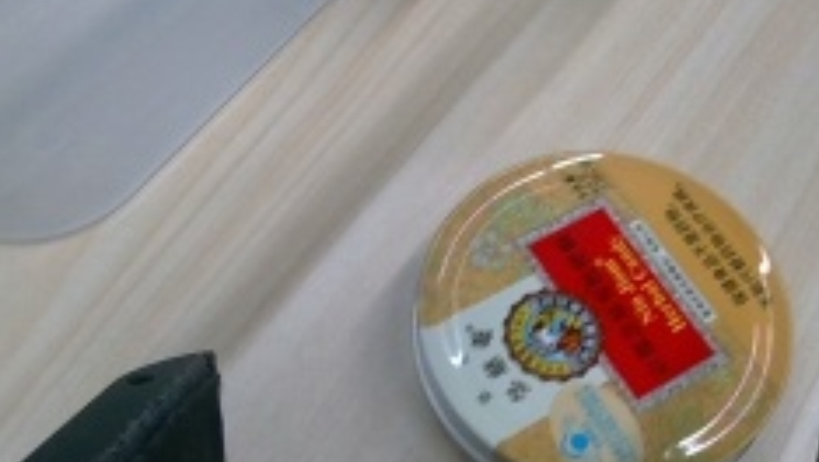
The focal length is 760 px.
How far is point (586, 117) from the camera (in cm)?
18.7
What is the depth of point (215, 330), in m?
0.163
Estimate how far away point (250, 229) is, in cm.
17.2
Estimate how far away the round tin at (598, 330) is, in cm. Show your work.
Real size ≈ 6.9 cm
Edges: (418, 330), (789, 330)
Size in pixels = 789 − 418 = 371 px
Distance = focal length × real size / size in pixels = 760 × 6.9 / 371 = 14.1 cm
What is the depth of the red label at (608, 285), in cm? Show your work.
Real size ≈ 3.6 cm
Edges: (564, 226), (677, 377)
Size in pixels = √((677 − 564)² + (377 − 226)²) = 189 px
Distance = focal length × real size / size in pixels = 760 × 3.6 / 189 = 14.5 cm
